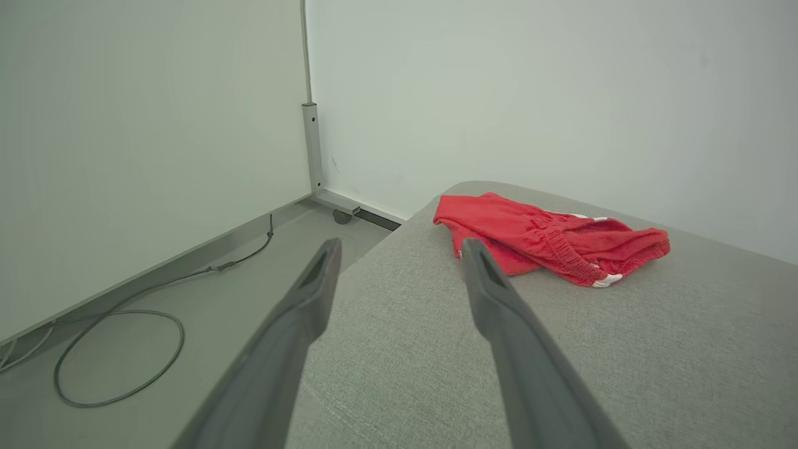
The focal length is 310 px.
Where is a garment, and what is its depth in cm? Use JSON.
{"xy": [548, 241], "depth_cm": 29.5}
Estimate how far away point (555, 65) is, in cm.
58.9
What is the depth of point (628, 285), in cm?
30.6
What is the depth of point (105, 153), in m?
0.538
